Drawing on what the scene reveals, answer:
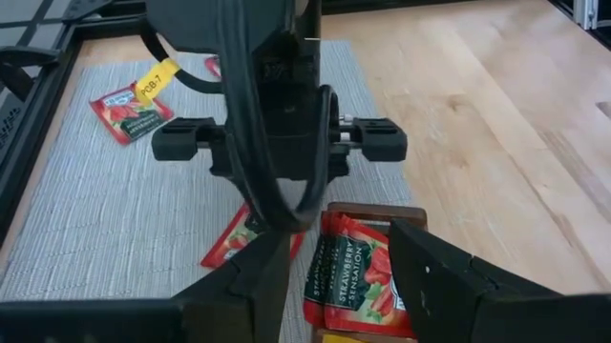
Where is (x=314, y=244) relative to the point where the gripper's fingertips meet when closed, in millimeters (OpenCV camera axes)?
(-5, 41, 158)

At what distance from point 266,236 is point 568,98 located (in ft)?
1.448

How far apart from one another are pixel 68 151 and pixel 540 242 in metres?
0.469

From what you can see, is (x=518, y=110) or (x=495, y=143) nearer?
(x=495, y=143)

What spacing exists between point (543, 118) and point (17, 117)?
58.1 centimetres

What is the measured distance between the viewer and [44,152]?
12.69 inches

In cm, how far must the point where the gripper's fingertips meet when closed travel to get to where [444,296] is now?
4.6

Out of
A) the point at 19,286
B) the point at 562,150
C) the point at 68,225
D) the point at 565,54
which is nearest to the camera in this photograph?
the point at 19,286

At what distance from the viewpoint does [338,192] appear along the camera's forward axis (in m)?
0.295

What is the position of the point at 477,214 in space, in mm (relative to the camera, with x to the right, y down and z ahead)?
(156, 37, 283)

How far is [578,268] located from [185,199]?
0.348 metres

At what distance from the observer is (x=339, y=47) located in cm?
42.4

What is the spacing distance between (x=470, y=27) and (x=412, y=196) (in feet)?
1.047

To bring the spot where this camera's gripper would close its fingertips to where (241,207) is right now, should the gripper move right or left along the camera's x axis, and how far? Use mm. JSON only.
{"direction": "left", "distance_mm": 73}

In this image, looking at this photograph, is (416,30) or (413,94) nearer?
(413,94)

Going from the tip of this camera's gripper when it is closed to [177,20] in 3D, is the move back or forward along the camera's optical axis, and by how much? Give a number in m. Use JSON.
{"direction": "forward", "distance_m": 0.020}

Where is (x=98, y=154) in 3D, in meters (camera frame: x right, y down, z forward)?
(-0.220, -0.021, 0.322)

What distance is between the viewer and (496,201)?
290mm

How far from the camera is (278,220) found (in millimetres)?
94

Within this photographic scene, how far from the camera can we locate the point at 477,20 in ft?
1.515

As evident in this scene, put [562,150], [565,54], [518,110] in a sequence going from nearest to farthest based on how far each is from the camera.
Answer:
[562,150] → [518,110] → [565,54]

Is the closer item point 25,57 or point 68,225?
point 68,225

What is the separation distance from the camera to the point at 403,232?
0.298 ft

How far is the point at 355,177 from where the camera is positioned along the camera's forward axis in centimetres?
30.6

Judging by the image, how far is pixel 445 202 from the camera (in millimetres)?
290

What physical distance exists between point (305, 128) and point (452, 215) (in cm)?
18.2

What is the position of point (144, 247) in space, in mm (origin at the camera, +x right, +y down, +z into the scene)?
(-142, 63, 266)
